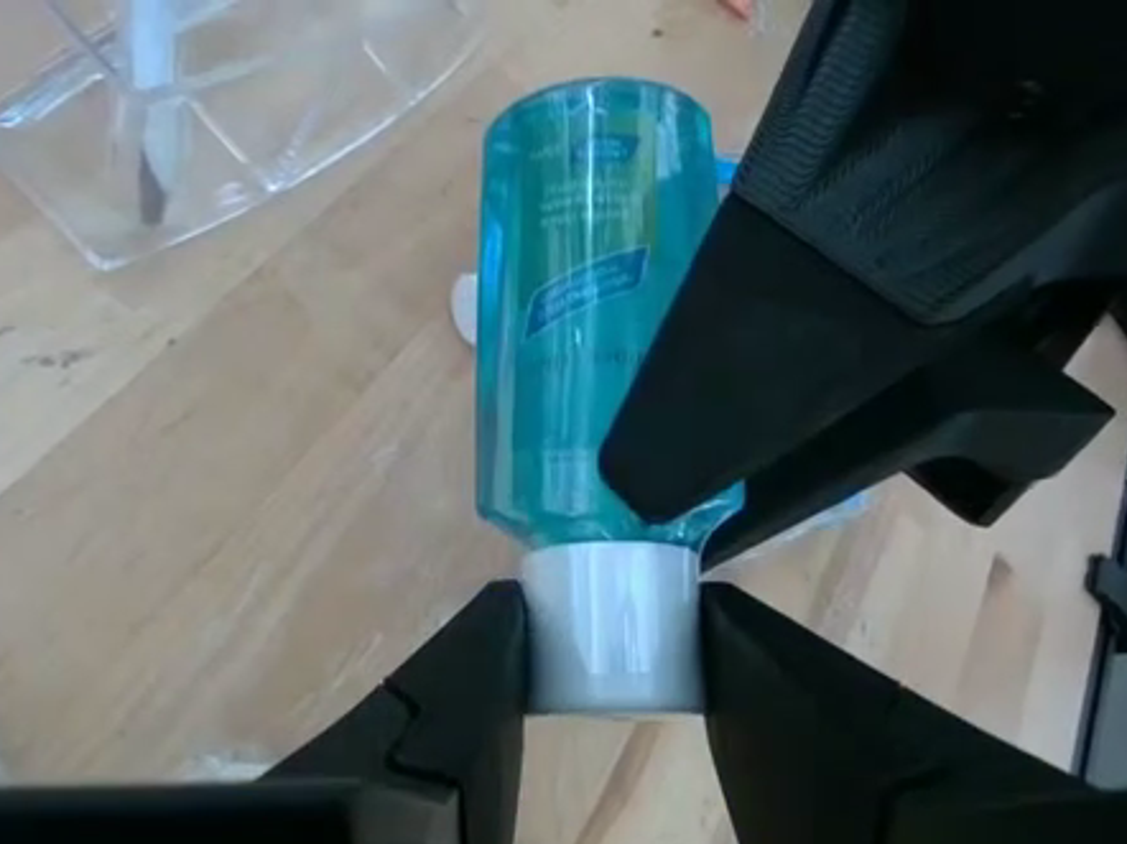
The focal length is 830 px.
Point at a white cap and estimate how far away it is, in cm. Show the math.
Location: (615, 664)
Opposite edges: (608, 545), (614, 713)
Apparent span = √((614 − 608)² + (713 − 545)²) = 168 px
True span ≈ 1.9 cm
Distance = focal length × true span ÷ apparent span = 830 × 1.9 ÷ 168 = 9.4 cm
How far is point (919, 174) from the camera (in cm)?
8.9
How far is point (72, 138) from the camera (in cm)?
22.3
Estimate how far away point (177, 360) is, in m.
0.224
